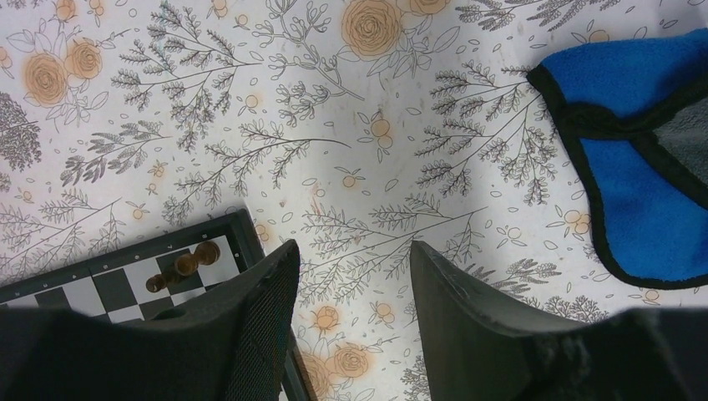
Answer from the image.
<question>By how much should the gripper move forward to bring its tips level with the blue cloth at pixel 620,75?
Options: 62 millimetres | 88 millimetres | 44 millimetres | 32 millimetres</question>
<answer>88 millimetres</answer>
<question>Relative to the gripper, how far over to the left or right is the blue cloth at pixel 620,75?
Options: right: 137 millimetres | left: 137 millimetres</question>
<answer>right: 137 millimetres</answer>
